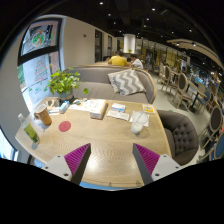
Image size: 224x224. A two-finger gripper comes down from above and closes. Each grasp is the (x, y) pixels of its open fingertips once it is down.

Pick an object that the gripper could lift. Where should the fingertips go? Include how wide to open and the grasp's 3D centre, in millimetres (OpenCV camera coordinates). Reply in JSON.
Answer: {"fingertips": [[136, 117], [146, 127]], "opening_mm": 90, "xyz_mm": [160, 60, 473]}

